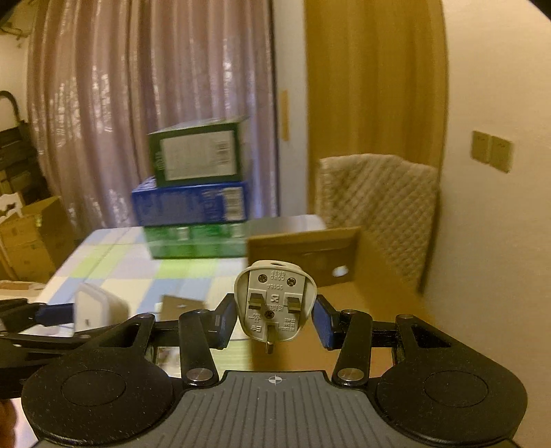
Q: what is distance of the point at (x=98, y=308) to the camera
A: 6.4 inches
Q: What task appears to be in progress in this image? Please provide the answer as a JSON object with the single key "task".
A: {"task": "handling a round, pale object with a gripper near an open cardboard box on a table"}
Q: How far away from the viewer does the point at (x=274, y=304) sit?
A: 5.3 inches
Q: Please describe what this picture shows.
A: The picture shows a black robotic gripper in the foreground facing a white table that holds a stack of boxes, an open cardboard box and several smaller items, with curtains and a padded chair behind it.
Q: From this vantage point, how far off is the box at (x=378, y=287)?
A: 15.8 inches
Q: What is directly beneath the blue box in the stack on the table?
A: A green box lies directly beneath the blue box.
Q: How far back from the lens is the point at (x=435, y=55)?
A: 22.2 inches
